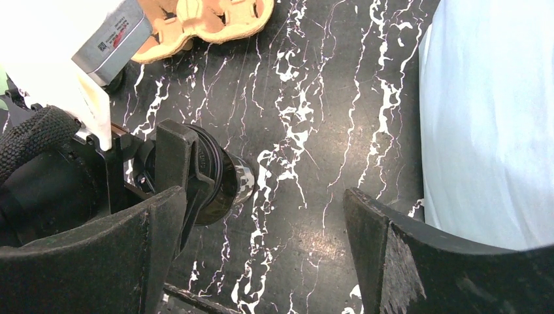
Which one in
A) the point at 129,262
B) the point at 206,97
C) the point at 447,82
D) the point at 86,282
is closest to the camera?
the point at 86,282

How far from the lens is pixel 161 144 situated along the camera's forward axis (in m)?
0.155

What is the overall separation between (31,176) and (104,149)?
3.3cm

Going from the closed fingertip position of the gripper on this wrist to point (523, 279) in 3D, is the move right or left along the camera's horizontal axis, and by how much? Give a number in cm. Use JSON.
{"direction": "right", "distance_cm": 4.9}

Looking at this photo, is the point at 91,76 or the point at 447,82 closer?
the point at 91,76

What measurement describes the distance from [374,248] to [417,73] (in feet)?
0.950

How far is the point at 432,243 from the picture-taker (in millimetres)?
74

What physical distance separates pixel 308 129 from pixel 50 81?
0.266 meters

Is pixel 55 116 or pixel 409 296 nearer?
pixel 409 296

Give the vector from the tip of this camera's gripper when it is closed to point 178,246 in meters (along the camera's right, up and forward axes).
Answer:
(-0.061, -0.043, 0.046)

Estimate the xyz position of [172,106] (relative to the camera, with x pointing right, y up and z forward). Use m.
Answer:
(-0.153, 0.077, 0.411)

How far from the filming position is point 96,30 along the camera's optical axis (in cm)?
12.7

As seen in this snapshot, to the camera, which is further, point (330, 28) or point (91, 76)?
point (330, 28)

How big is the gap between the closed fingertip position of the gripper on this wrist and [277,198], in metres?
0.217

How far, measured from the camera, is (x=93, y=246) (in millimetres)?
76

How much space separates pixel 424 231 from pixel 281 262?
0.294 m

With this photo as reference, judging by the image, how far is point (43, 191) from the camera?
13.6 centimetres

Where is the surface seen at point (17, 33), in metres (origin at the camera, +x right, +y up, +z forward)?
(-0.113, 0.055, 0.122)

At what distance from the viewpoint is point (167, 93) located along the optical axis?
0.414 metres

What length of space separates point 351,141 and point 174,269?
0.981 feet

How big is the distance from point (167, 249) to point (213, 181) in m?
0.109

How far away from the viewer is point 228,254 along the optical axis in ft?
1.239

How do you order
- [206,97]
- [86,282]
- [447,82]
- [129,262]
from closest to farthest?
[86,282], [129,262], [447,82], [206,97]

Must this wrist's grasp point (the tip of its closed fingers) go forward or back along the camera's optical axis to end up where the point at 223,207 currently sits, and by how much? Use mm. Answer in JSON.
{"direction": "forward", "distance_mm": 131}

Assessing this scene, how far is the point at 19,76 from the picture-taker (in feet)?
0.492

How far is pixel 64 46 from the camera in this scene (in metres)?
0.122

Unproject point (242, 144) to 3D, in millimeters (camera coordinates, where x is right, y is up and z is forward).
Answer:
(-47, 21, 380)
